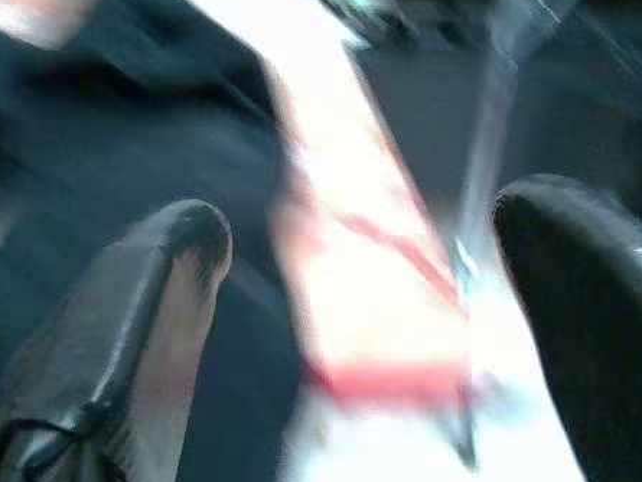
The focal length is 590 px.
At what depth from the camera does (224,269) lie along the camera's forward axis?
0.346 feet

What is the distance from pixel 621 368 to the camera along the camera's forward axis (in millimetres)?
69

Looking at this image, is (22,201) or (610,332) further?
(22,201)

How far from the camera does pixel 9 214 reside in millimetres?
240

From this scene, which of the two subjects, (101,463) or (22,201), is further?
(22,201)

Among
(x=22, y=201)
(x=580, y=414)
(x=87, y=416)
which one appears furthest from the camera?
(x=22, y=201)

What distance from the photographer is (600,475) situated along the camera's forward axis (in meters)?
0.07

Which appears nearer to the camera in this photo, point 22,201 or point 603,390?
point 603,390

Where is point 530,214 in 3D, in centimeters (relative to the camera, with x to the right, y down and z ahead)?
(3.2, -0.4, 9.3)

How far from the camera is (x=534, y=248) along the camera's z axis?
3.51 inches

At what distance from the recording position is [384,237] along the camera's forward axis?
0.32 meters

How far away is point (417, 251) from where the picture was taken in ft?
1.01

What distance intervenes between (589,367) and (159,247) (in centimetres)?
5.6

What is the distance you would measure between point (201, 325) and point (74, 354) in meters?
0.03

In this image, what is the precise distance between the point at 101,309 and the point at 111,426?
0.01 metres

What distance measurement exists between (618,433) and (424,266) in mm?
225

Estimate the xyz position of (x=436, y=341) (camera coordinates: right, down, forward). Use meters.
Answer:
(0.047, 0.041, 0.244)

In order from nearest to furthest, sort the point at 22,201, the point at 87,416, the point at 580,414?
the point at 87,416 → the point at 580,414 → the point at 22,201

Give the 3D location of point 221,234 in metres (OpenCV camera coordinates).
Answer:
(-0.018, -0.001, 0.101)

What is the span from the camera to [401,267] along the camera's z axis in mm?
291

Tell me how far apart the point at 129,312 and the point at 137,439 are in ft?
0.04

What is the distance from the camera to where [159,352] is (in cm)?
6.6
